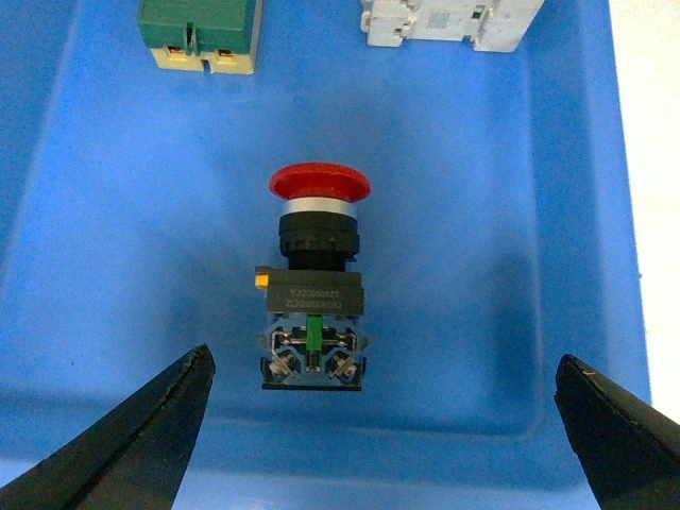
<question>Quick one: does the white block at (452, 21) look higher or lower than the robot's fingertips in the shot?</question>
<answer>The white block at (452, 21) is higher in the shot.</answer>
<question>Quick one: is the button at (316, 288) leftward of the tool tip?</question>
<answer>yes</answer>
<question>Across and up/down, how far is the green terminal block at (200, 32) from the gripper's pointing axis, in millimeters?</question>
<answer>Move the gripper 65 millimeters left and 64 millimeters up.</answer>
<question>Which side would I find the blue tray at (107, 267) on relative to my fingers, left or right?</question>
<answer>Pretty sure it's left.</answer>
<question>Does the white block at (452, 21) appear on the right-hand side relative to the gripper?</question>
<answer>yes</answer>
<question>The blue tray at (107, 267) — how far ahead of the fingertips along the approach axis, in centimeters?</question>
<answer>6.9 centimeters more.</answer>
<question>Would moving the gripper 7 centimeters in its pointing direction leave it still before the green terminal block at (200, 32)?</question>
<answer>yes</answer>
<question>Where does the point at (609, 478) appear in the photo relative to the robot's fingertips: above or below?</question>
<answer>The point at (609, 478) appears below the robot's fingertips in the photo.</answer>
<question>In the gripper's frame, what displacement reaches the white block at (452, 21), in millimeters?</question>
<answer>The fingertips will meet the white block at (452, 21) after a gripper-frame move of 43 millimeters right, 68 millimeters up and 145 millimeters forward.</answer>
